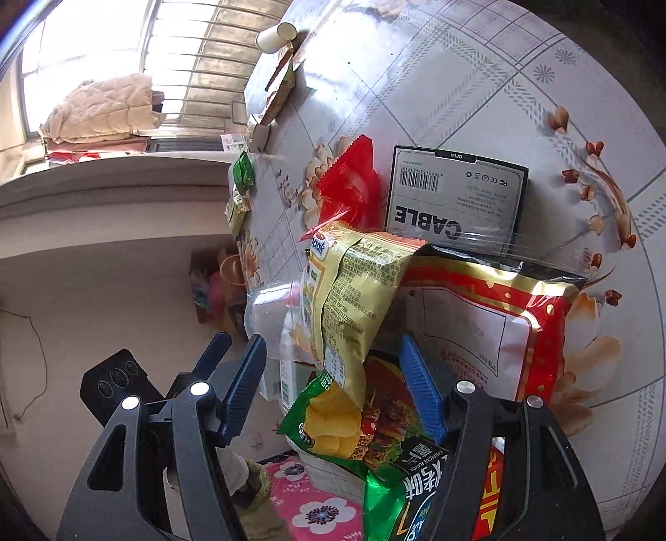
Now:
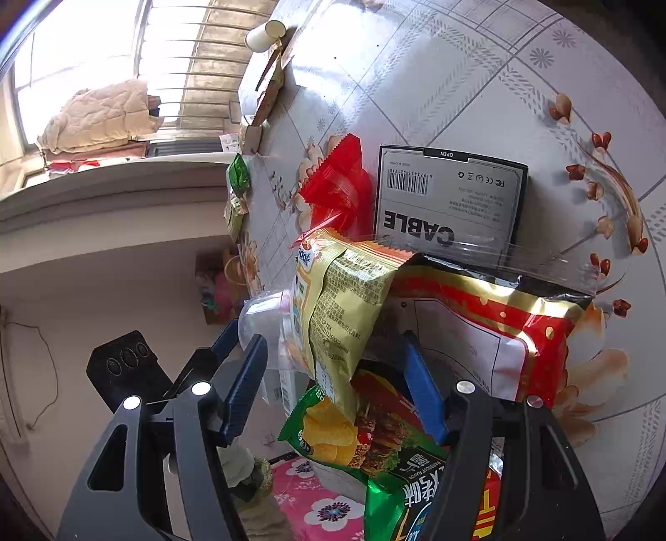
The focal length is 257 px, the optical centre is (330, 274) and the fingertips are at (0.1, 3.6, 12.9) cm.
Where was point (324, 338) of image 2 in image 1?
[339, 320]
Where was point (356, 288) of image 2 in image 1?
[373, 271]
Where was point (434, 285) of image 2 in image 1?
[443, 273]
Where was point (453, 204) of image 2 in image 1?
[461, 201]
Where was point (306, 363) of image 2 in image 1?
[314, 351]
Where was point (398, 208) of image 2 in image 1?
[409, 203]
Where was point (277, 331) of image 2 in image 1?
[281, 323]
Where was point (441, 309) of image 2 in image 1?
[448, 297]
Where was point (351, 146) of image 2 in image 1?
[365, 146]
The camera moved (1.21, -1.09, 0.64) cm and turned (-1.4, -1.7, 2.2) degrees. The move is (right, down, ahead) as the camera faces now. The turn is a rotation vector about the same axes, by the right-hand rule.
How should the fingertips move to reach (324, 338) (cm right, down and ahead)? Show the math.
In image 1: (339, 320)
Lens distortion: small
With the camera's turn undone = (339, 320) rotated by (1.4, 1.7, -2.2) degrees = (348, 313)
Shift in y = 313 - 338 = -25 px
Pixels from centre = 313 - 274 = 39 px
Depth = (focal length · move down - pixels from centre · move ahead) / shift = (257 · (-1.09) - 39 · 0.64) / (-25) = (-280.13 - 24.96) / (-25) = -305.09 / (-25) = 12.2 cm
Right of the camera = (x - centre x) · depth / focal length = (324 - 330) · 12.2 / 257 = -0.3 cm
Down from the camera = (y - centre y) · depth / focal length = (338 - 274) · 12.2 / 257 = 3.0 cm
Offset = (right, down, depth) - fingertips = (-0.3, 3.0, 12.2) - (0.1, 3.6, 12.9) = (-0.4, -0.6, -0.7) cm
Would the fingertips close on that exact spot? yes
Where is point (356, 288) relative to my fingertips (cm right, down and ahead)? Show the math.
In image 1: (373, 271)
Lens distortion: small
With the camera's turn undone = (373, 271) rotated by (1.4, 1.7, -2.2) degrees = (381, 263)
Shift in x = 381 - 356 = 25 px
Pixels from centre = 381 - 330 = 51 px
Depth = (focal length · move right - pixels from centre · move ahead) / shift = (257 · 1.21 - 51 · 0.64) / 25 = (310.97 - 32.64) / 25 = 278.33 / 25 = 11.1 cm
Right of the camera = (x - centre x) · depth / focal length = (356 - 330) · 11.1 / 257 = 1.1 cm
Down from the camera = (y - centre y) · depth / focal length = (288 - 274) · 11.1 / 257 = 0.6 cm
Offset = (right, down, depth) - fingertips = (1.1, 0.6, 11.1) - (0.1, 3.6, 12.9) = (1.0, -3.0, -1.8) cm
Would the fingertips close on that exact spot? no
